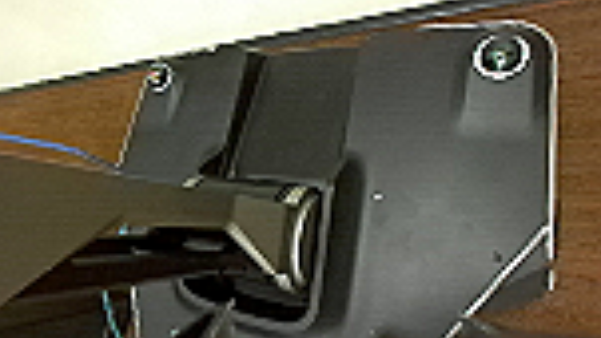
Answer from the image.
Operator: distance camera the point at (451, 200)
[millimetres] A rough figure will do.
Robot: Approx. 406 mm.
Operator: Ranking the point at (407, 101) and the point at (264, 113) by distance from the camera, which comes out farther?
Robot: The point at (264, 113).
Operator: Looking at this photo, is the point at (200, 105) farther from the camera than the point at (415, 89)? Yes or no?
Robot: Yes.
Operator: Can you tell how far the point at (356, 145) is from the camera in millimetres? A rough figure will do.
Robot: Approx. 461 mm.
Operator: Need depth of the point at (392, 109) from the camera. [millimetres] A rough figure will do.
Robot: Approx. 458 mm.
